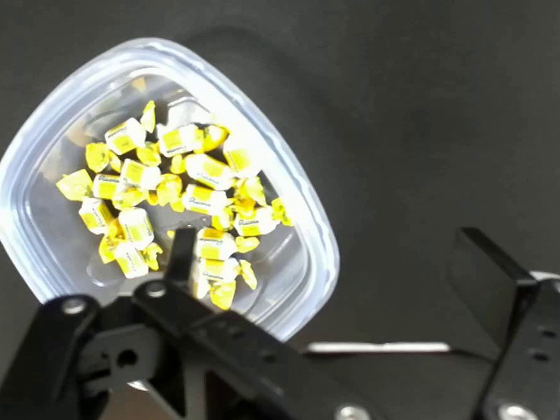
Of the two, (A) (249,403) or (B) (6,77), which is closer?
(A) (249,403)

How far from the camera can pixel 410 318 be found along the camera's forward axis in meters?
0.31

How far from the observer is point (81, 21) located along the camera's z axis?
29.4 centimetres

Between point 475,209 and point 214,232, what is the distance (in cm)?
15.7

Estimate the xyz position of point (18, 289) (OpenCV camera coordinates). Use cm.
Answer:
(-21.5, 6.5, 36.8)

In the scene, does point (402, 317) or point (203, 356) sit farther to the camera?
point (402, 317)

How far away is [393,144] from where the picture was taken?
0.28 metres

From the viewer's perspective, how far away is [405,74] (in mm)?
269

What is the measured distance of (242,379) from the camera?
0.08 m

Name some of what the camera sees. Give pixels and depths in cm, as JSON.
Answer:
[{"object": "lunchbox", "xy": [51, 248], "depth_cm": 27.3}]

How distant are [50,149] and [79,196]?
3.5 cm

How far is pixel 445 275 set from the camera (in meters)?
0.30

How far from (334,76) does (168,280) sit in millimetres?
193

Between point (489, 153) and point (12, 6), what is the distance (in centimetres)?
31.7

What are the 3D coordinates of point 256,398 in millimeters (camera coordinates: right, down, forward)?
(-4, 32, 79)

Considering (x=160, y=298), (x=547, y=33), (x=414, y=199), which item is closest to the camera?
(x=160, y=298)

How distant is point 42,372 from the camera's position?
3.31 inches

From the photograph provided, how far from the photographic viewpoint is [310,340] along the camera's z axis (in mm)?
331
